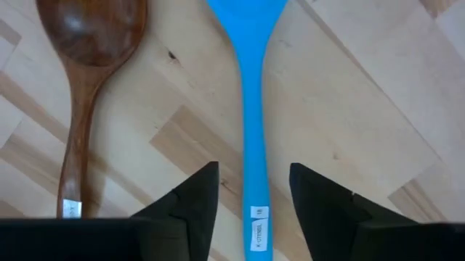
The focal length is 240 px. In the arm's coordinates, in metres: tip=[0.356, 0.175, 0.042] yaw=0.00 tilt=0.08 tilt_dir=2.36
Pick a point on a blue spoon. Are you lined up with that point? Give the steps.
Blue spoon: pixel (251, 109)
Where the gripper would land: (253, 141)
Gap right in the image ≈ -0.003 m
Gap up in the image ≈ 0.021 m
Image right, in the arm's axes = (cos(yaw), sin(yaw)) = (cos(0.00), sin(0.00)) = (1.000, 0.000)
Image up, in the arm's axes = (-sin(yaw), cos(yaw)) = (0.000, 1.000)
Move = gap right × image right + gap up × image up = -0.003 × (1.000, 0.000) + 0.021 × (0.000, 1.000) = (-0.003, 0.021) m
Goal = tip + move = (0.356, 0.175) + (-0.003, 0.021) = (0.353, 0.196) m
Length of the move = √((-0.003)² + 0.021²) = 0.021 m
Lined up (within 0.02 m)? 0.021 ≥ 0.02, so no
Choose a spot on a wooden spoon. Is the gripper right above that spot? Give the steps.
Wooden spoon: pixel (76, 87)
Where the gripper would land: (253, 141)
Gap right in the image ≈ -0.110 m
Gap up in the image ≈ 0.033 m
Image right, in the arm's axes = (cos(yaw), sin(yaw)) = (cos(0.00), sin(0.00)) = (1.000, 0.000)
Image up, in the arm's axes = (-sin(yaw), cos(yaw)) = (0.000, 1.000)
Move = gap right × image right + gap up × image up = -0.110 × (1.000, 0.000) + 0.033 × (0.000, 1.000) = (-0.110, 0.033) m
Goal = tip + move = (0.356, 0.175) + (-0.110, 0.033) = (0.246, 0.208) m
Length of the move = √((-0.110)² + 0.033²) = 0.115 m
Lined up (within 0.02 m)? 0.115 ≥ 0.02, so no
